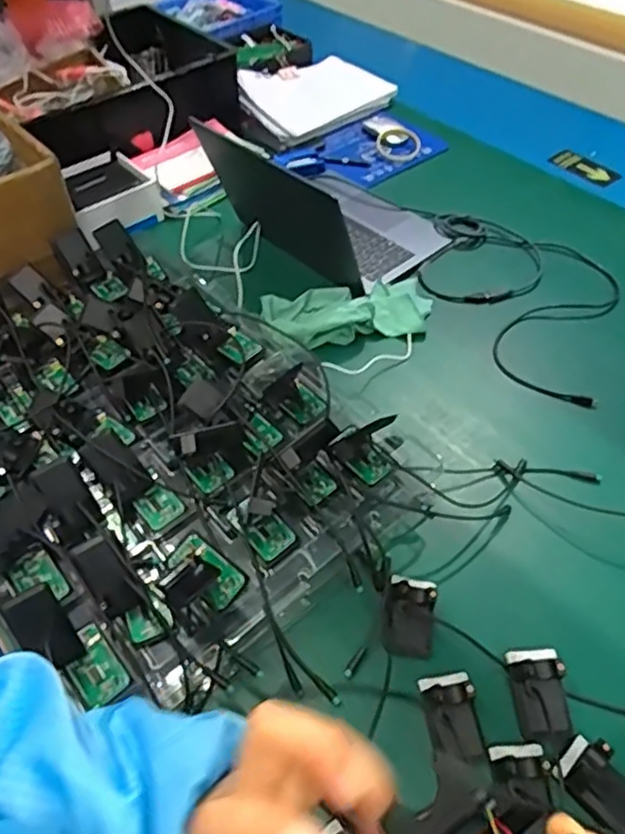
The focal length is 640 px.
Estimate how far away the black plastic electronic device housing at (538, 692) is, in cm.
61.8
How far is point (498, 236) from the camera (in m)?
1.01
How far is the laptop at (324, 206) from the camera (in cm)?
107.0
